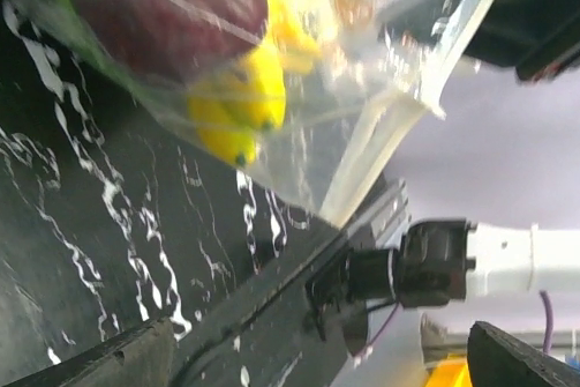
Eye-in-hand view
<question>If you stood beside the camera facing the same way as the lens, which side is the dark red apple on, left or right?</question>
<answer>left</answer>
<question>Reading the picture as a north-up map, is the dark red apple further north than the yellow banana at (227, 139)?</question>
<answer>yes</answer>
